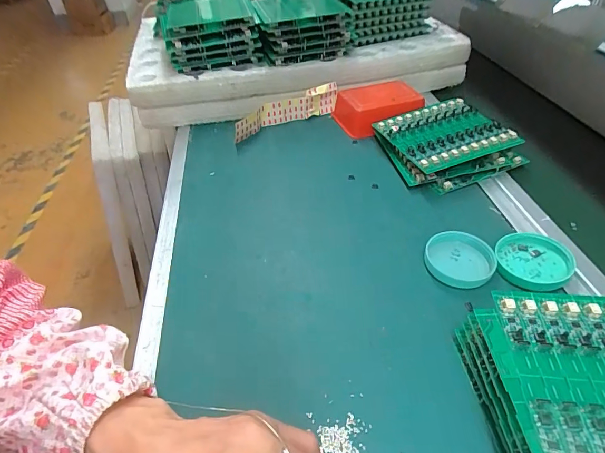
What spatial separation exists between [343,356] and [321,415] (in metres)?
0.05

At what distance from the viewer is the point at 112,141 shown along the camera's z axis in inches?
38.14

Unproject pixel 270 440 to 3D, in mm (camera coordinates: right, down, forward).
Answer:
(-18, 116, 206)

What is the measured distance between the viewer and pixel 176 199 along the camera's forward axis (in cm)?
47.2

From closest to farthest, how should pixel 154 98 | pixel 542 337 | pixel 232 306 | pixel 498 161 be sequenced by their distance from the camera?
pixel 542 337, pixel 232 306, pixel 498 161, pixel 154 98

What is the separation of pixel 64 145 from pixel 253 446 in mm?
2353

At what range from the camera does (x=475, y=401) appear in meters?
0.28

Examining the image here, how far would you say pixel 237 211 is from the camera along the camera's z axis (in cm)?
45.6

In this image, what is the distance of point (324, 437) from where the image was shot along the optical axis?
0.27m

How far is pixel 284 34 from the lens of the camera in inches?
22.44

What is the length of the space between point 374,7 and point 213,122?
0.33 metres

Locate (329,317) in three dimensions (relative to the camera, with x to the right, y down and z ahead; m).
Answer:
(0.024, 0.081, 0.339)

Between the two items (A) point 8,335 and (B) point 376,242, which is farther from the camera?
(B) point 376,242

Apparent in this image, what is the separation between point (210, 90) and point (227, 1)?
0.696ft

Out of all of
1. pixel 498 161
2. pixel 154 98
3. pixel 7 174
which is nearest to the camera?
pixel 498 161

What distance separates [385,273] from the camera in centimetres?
37.5

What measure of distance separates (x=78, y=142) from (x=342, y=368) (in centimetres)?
225.3

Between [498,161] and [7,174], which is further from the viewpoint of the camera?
[7,174]

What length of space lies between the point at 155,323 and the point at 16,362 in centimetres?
10.4

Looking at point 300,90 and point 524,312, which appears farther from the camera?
point 300,90

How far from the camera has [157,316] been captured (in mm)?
344

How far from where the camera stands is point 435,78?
659mm

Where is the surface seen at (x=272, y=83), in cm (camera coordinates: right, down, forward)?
(-4.7, -22.2, 58.7)
